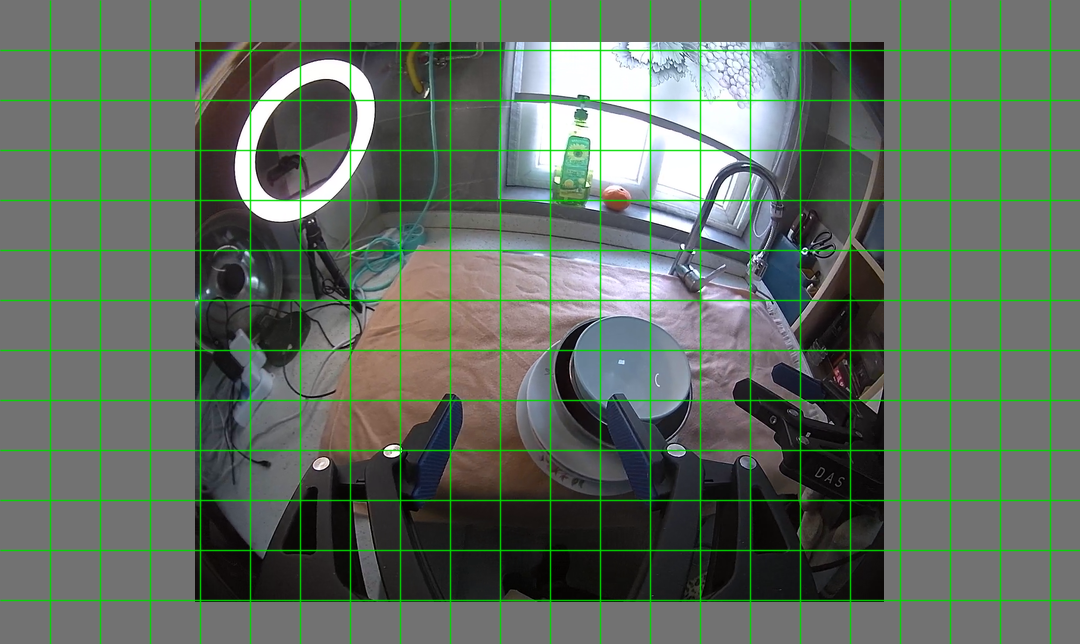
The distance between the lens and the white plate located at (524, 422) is 10.6 inches.
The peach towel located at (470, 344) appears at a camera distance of 14.5 inches.
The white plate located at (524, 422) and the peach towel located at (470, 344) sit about 5.9 inches from each other.
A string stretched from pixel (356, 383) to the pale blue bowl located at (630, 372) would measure 13.6 inches.
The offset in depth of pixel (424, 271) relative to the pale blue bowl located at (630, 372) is 9.6 inches.
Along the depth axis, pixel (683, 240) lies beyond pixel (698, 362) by 9.6 inches.
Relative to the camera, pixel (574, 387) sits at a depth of 8.2 inches.
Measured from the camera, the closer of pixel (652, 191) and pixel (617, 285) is pixel (617, 285).
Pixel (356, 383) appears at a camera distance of 11.9 inches.
